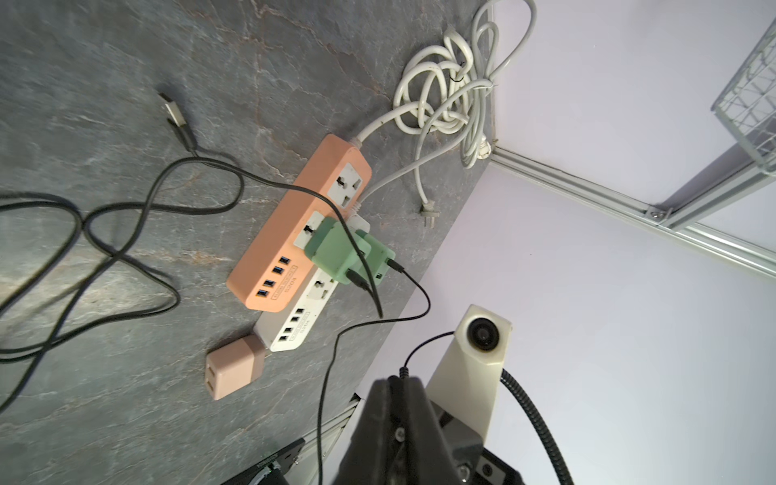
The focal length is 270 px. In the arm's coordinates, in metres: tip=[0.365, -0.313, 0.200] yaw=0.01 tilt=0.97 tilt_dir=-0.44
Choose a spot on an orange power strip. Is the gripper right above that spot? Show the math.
Orange power strip: at (273, 266)
Where the gripper would land: (159, 189)
Offset right in the picture ≈ 0.028 m
Offset up in the picture ≈ -0.079 m
Picture right, in the arm's axes = (cos(yaw), sin(yaw)) = (cos(0.01), sin(0.01)) = (1.000, 0.010)
Picture up, in the arm's axes = (-sin(yaw), cos(yaw)) = (-0.010, 1.000)
Move = offset right × picture right + offset up × picture up = 0.028 × (1.000, 0.010) + (-0.079) × (-0.010, 1.000) = (0.029, -0.079) m
Target = tip + move = (0.365, -0.313) + (0.029, -0.079) = (0.394, -0.392) m
Length of the move = √(0.029² + (-0.079)²) = 0.084 m
Lined up (within 0.02 m)? 0.084 ≥ 0.02, so no
